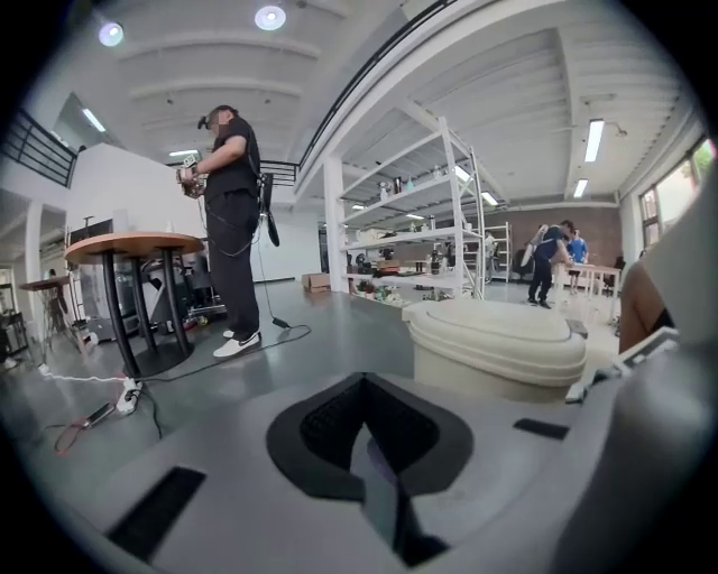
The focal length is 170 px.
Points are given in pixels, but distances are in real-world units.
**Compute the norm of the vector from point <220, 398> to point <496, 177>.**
approx 578.4 centimeters

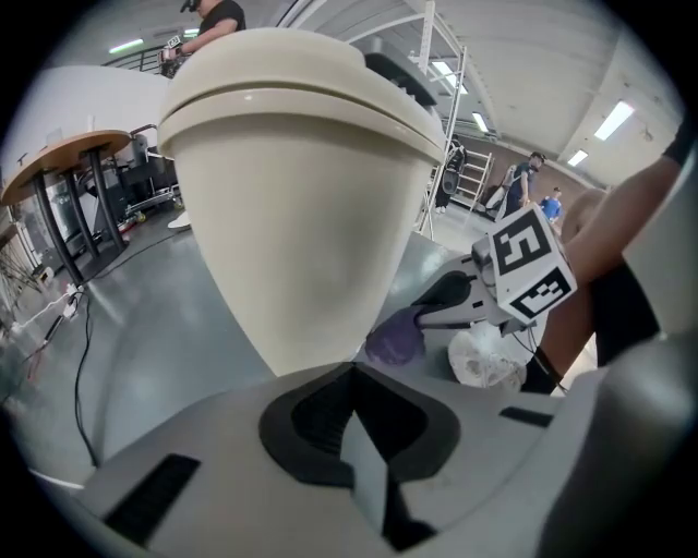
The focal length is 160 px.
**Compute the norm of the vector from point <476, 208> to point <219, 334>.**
approx 659.7 centimeters

